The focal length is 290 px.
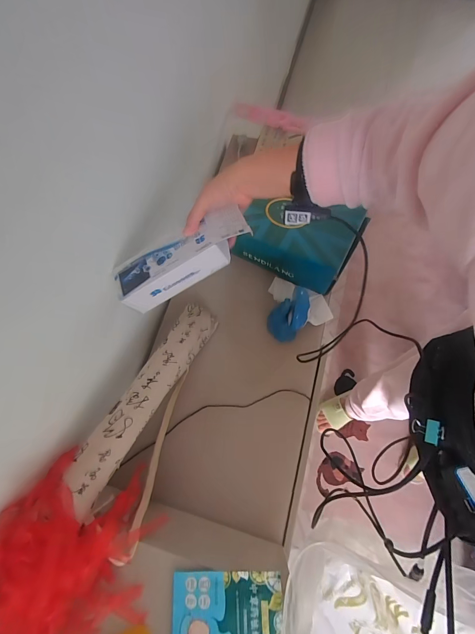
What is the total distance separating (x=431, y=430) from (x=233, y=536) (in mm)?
465

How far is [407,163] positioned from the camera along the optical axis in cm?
27.4

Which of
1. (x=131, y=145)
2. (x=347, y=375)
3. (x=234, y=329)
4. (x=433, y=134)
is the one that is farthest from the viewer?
(x=347, y=375)

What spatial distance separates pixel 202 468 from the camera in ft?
2.099

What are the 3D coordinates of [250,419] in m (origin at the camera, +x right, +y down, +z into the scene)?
(0.031, 0.237, 0.669)

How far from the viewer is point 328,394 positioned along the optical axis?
1285 mm

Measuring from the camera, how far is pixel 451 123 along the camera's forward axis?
225 millimetres

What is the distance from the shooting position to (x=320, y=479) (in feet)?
3.978

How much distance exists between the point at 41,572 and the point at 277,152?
2.071ft

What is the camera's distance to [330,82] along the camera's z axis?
122.5cm

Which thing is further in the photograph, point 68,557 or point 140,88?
point 140,88

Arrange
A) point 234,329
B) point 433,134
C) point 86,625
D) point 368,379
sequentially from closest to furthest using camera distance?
point 433,134, point 86,625, point 234,329, point 368,379

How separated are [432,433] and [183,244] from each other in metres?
0.417

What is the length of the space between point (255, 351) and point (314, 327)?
0.519 feet

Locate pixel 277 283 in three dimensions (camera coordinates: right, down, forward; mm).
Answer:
(103, -87, 751)

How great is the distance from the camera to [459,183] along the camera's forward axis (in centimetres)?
20.0

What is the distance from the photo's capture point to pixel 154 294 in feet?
1.605

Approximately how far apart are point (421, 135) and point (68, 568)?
2.071 ft

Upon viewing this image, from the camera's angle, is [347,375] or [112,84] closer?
[112,84]

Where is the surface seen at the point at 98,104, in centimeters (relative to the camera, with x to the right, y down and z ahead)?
(-23.8, -36.2, 49.4)

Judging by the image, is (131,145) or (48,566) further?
(131,145)

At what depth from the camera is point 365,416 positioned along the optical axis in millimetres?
1083

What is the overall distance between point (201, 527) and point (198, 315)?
45.1cm
